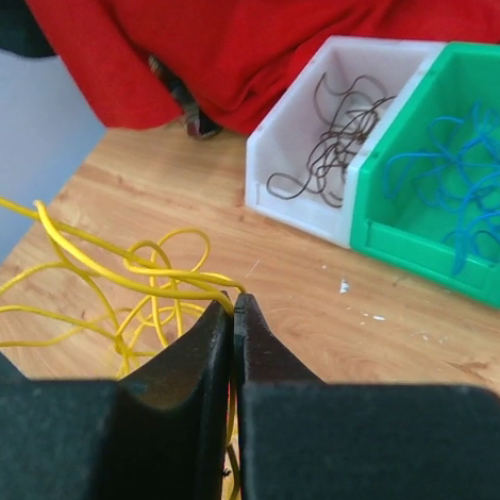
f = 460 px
- How far laterally do the gripper fingers have to travel to be aligned with the white bin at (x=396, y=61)?
- Right by 130 mm
- How far is the white bin in front of your fingers, counting only the gripper's forward direction?
- 305 mm
- Teleop check — nudging the hand 220 mm forward, would it still be short of the red cloth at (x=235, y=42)?
- Yes
- Looking at the gripper, is the red cloth off to its left or its right?
- Left
